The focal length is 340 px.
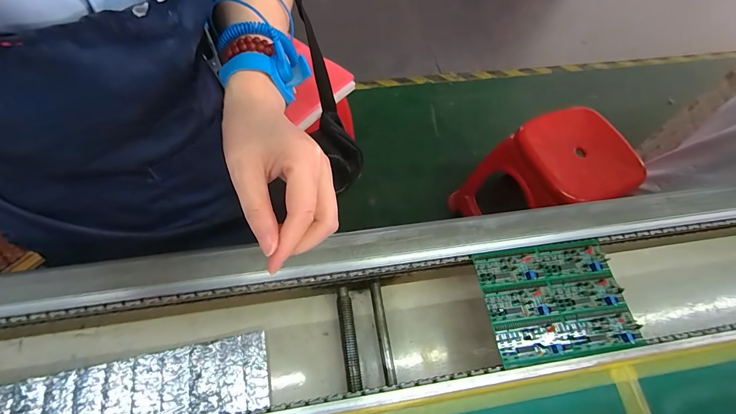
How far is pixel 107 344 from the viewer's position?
1.431ft

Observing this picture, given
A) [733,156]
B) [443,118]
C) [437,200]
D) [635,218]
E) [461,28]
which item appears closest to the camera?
[635,218]

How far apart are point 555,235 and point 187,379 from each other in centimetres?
49.6

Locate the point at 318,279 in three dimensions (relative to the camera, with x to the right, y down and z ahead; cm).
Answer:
(-5.8, 8.4, 39.3)

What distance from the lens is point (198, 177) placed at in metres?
0.410

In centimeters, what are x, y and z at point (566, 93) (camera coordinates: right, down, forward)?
(112.3, -64.2, 191.3)

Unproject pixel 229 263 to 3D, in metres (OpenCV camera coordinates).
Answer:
(-0.158, 0.065, 0.386)

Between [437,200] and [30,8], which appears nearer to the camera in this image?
[30,8]

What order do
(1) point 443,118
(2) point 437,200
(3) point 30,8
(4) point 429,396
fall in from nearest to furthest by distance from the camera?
(3) point 30,8, (4) point 429,396, (2) point 437,200, (1) point 443,118

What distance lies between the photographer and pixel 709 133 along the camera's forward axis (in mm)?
935

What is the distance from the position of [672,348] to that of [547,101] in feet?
6.477

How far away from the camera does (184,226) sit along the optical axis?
469mm

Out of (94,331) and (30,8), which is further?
(94,331)

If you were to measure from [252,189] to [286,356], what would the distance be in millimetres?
314

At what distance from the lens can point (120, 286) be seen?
0.369 meters

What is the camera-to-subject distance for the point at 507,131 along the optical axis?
1482 mm

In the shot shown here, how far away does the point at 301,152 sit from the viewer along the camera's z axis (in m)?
0.207

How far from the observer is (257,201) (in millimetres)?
210

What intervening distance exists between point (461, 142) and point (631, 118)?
799 mm

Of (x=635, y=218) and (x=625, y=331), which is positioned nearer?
(x=625, y=331)

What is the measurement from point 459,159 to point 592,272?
1046mm

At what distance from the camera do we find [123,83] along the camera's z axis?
213 millimetres

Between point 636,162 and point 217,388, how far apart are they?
1035 millimetres
